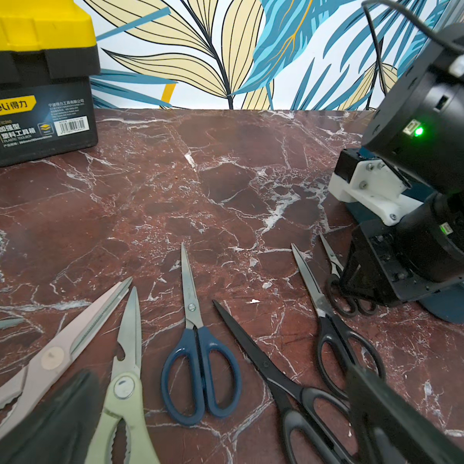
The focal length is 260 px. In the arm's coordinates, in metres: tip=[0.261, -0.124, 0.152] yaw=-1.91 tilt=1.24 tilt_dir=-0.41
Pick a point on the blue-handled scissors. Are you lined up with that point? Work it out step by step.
Blue-handled scissors: at (197, 343)
Where the gripper would land if lowered straight down: (183, 440)
Gap right in the image ≈ 0.006 m
Gap up in the image ≈ 0.065 m
Image right, in the arm's axes = (cos(yaw), sin(yaw)) = (cos(-1.91), sin(-1.91)) = (-0.333, -0.943)
Image up, in the arm's axes = (-sin(yaw), cos(yaw)) = (0.943, -0.333)
Move = gap right × image right + gap up × image up = 0.006 × (-0.333, -0.943) + 0.065 × (0.943, -0.333) = (0.059, -0.027) m
New position = tip + move = (0.261, -0.124) + (0.059, -0.027) = (0.320, -0.151) m
Length of the move = √(0.059² + (-0.027)²) = 0.065 m
Lined up (within 0.02 m)? 0.065 ≥ 0.02, so no
